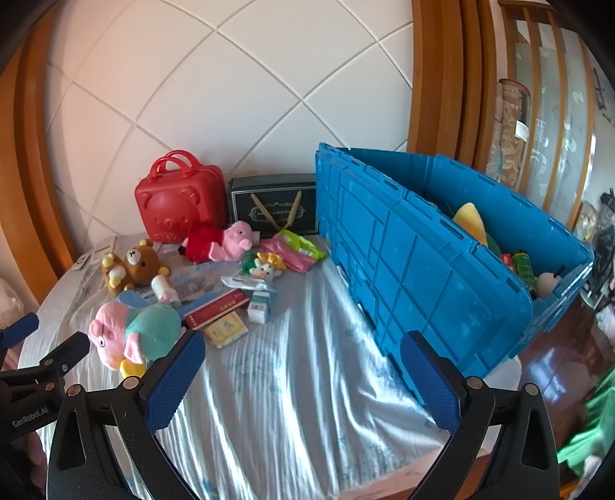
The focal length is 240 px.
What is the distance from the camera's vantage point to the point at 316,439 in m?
0.283

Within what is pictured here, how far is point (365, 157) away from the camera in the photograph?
1.812ft

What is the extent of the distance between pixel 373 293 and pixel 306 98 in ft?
2.215

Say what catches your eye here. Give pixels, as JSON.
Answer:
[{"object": "green can", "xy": [525, 267]}, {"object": "white soft toy", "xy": [548, 283]}]

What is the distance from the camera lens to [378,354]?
40.3cm

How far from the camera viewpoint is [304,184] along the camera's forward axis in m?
0.645

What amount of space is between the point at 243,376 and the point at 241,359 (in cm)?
3.7

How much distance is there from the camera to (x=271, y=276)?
0.560 meters

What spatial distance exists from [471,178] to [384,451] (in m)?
0.653

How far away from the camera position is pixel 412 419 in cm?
29.5

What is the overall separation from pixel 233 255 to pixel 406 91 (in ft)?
2.985

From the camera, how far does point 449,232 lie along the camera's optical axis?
0.661 feet

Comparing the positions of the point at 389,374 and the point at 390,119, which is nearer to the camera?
the point at 389,374

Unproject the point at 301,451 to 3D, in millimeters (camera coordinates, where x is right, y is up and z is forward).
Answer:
(-3, -279, 267)

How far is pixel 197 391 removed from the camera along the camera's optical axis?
336mm

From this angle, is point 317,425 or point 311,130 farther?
point 311,130

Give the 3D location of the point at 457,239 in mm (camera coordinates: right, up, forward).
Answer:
(149, 22, 192)

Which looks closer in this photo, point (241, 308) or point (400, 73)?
point (241, 308)
